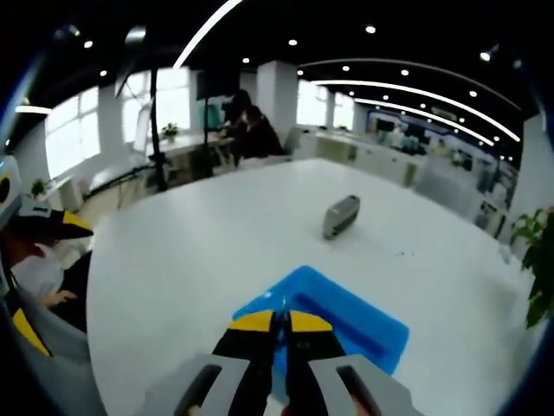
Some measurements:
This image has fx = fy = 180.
The spot at pixel (278, 169) is it farther from camera than the spot at pixel (225, 215)? Write 1 for yes and 0 for no.
Answer: 1
In terms of distance from the camera, does the spot at pixel (216, 165) exceed the spot at pixel (352, 324)? Write 1 for yes and 0 for no.
Answer: 1
Compare the spot at pixel (408, 139) with the spot at pixel (392, 176): which one is closer to the camera?
Answer: spot at pixel (392, 176)
How far into the scene is the spot at pixel (250, 78), counting from the camera? Measure in feet. Round it. Just the number.
Answer: 11
